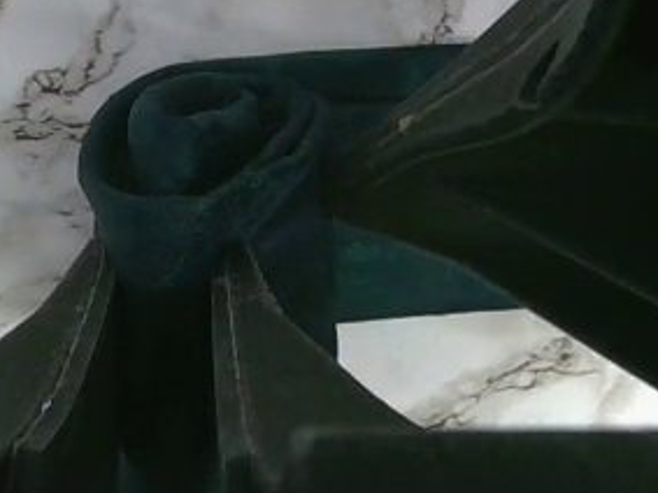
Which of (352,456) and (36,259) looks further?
(36,259)

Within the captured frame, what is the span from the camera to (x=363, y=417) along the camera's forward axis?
0.082 meters

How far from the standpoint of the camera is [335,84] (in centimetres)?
20.0

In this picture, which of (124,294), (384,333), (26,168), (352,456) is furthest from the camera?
(384,333)

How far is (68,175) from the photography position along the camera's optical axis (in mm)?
192

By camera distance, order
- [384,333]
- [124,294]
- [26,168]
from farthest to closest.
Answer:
[384,333] > [26,168] > [124,294]

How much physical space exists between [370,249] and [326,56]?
0.155 ft

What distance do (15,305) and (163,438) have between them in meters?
0.075

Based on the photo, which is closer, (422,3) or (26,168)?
(26,168)

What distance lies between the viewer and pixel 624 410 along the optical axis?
0.278m

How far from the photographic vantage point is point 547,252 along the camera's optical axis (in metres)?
0.160

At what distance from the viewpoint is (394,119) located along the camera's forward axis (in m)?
0.165

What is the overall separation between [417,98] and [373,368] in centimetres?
9.8

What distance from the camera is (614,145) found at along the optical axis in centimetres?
12.7

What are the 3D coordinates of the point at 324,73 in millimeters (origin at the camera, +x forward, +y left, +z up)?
(201, 1, 38)

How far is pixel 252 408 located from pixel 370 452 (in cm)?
4.9

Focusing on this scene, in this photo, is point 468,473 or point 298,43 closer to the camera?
point 468,473

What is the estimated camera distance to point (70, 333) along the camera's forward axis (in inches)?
3.96

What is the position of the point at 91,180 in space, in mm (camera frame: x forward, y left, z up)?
(134, 36, 10)

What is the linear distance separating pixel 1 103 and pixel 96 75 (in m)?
0.021

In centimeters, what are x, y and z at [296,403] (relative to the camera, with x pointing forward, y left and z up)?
(8.4, 0.3, -1.4)

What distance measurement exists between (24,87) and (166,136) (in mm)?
60

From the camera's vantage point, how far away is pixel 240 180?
14.6cm
